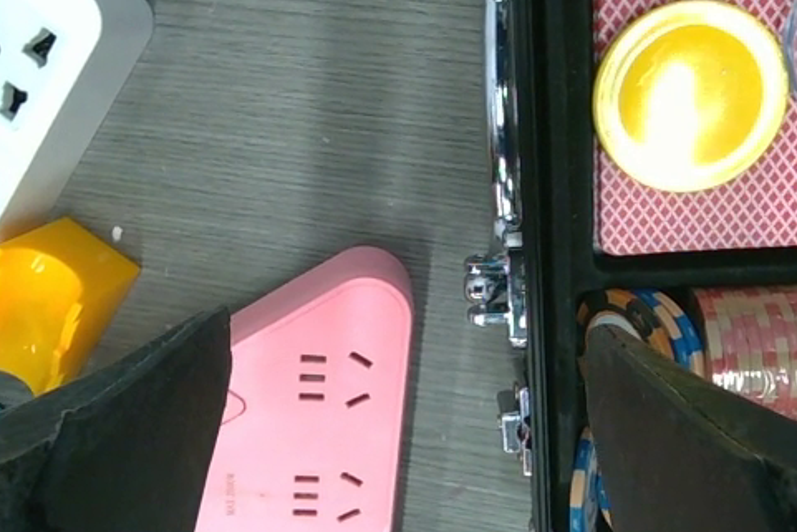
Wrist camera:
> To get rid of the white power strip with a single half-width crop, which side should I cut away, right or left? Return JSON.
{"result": "left"}
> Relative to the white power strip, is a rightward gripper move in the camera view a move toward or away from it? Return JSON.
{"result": "away from"}
